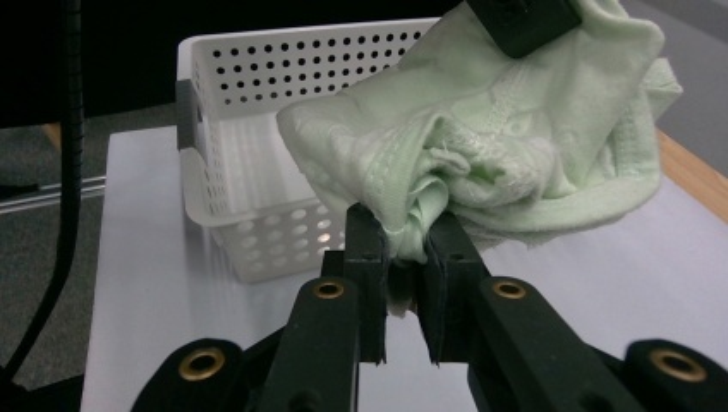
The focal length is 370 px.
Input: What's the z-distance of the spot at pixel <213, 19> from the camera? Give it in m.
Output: Looks like 1.027 m.
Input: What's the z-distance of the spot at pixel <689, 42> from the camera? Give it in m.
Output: Looks like 1.148 m.
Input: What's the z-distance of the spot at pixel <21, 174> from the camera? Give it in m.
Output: Looks like 1.194 m.
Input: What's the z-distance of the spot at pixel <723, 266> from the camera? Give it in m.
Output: Looks like 0.292 m.
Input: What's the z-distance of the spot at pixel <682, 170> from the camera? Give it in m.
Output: Looks like 0.399 m.
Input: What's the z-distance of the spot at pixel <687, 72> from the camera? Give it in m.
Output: Looks like 1.169 m.
